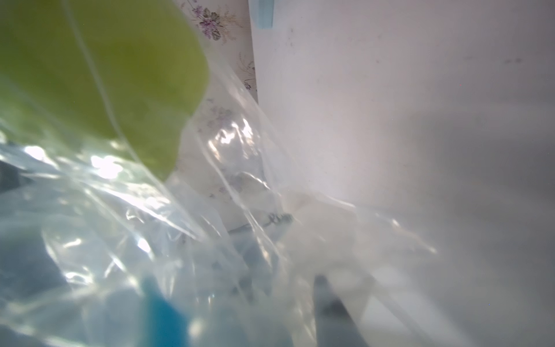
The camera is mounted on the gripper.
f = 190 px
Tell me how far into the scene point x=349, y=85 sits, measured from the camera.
Around 15.4 cm
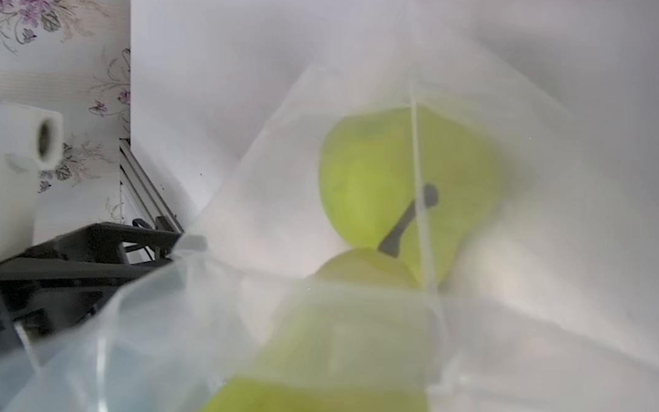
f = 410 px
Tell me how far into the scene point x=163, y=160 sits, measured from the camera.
Around 51.5 cm
